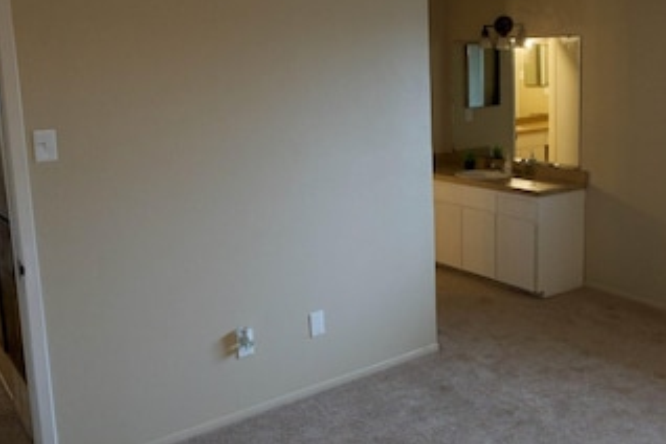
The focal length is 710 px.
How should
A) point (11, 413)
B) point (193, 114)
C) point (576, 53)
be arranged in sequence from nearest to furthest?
point (193, 114) → point (11, 413) → point (576, 53)

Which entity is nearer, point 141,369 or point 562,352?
point 141,369

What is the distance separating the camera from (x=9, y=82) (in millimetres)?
2812

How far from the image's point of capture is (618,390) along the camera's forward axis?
3.53 m

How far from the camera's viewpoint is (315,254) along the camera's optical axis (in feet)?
12.0

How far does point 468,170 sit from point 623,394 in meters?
2.64

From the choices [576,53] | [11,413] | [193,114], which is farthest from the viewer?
[576,53]

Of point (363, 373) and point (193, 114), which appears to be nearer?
point (193, 114)

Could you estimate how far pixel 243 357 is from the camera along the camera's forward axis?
3.54 metres

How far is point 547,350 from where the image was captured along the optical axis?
407cm

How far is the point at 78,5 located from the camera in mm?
2884

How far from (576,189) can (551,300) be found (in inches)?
32.0

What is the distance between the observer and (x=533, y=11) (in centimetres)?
511

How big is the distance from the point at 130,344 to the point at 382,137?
1572mm

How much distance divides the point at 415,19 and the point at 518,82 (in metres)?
1.89

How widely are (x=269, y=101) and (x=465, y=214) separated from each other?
8.08ft

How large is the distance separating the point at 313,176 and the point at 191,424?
128cm

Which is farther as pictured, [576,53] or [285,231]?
[576,53]

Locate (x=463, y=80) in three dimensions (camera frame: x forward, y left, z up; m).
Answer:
(5.92, -1.12, 1.21)

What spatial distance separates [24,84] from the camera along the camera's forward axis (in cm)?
284

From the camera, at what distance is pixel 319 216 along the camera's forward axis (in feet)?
11.9

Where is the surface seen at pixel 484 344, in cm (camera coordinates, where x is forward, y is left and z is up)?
(423, -91, -73)

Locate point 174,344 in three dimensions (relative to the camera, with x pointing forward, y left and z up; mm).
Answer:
(3349, 690, -539)
